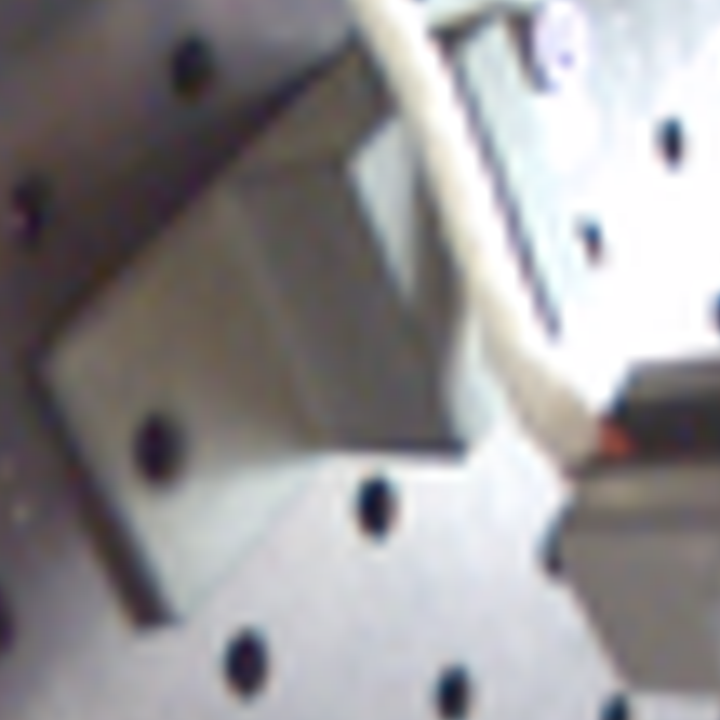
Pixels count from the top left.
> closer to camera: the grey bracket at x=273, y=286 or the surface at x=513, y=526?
the grey bracket at x=273, y=286
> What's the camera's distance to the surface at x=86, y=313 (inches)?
roughly 6.1 in
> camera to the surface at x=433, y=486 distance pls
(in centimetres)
roughly 19.1 cm
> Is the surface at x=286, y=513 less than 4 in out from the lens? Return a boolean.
false
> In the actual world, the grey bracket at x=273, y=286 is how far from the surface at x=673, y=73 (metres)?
roughly 0.088 m
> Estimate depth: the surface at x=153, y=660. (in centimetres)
roughly 16.4 cm
